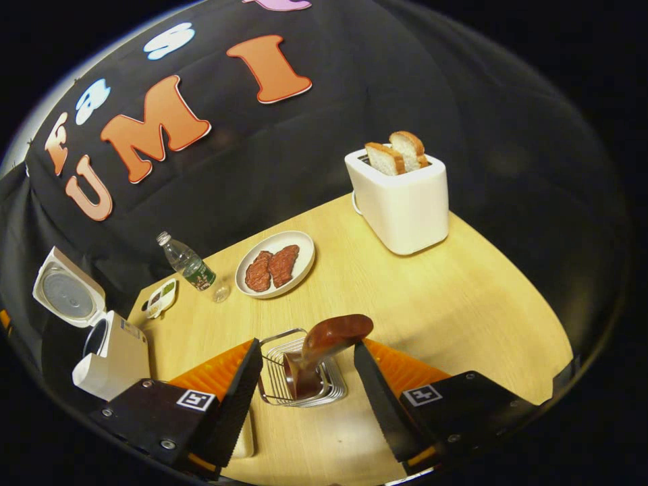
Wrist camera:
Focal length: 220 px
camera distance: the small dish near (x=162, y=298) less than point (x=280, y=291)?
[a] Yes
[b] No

[b] No

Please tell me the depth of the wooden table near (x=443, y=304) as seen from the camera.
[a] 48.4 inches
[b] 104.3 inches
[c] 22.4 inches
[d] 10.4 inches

[d] 10.4 inches

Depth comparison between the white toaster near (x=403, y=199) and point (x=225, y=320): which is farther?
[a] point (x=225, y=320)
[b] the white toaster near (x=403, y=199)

[a] point (x=225, y=320)

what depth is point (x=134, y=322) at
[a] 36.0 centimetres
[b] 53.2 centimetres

[b] 53.2 centimetres

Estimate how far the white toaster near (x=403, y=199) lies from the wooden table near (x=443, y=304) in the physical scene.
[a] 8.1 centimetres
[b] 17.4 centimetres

[b] 17.4 centimetres

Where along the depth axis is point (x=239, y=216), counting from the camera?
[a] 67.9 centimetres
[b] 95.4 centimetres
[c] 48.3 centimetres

[a] 67.9 centimetres

